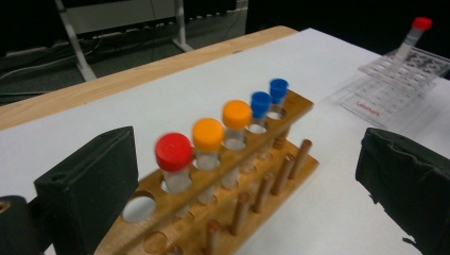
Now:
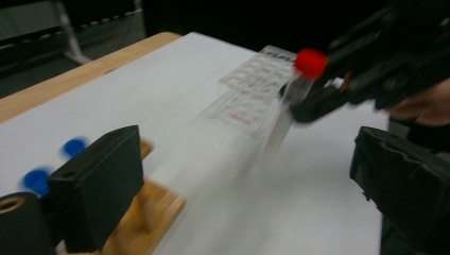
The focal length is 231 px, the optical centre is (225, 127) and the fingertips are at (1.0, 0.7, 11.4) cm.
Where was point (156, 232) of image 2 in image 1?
[295, 181]
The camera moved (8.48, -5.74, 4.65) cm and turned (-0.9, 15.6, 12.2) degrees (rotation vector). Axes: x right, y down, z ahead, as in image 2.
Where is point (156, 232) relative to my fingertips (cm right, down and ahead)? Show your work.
Match in image 1: (295, 181)
Lens distortion: small
Without the rotation = (295, 181) rotated by (0.9, -15.6, -12.2) degrees = (239, 166)
Parallax in x = 239 - 156 = 83 px
Pixels from centre = 239 - 225 = 14 px
Depth = (focal length * move right - pixels from centre * move ahead) / parallax = (231 * 8.48 - 14 * 4.65) / 83 = (1958.88 - 65.1) / 83 = 1893.78 / 83 = 22.8 cm
Right of the camera = (x - centre x) * depth / focal length = (156 - 225) * 22.8 / 231 = -6.8 cm
Down from the camera = (y - centre y) * depth / focal length = (232 - 127) * 22.8 / 231 = 10.4 cm
Offset = (right, down, depth) - fingertips = (-6.8, 10.4, 22.8) - (1.0, 0.7, 11.4) = (-7.8, 9.7, 11.4) cm
Would the fingertips close on that exact spot? no
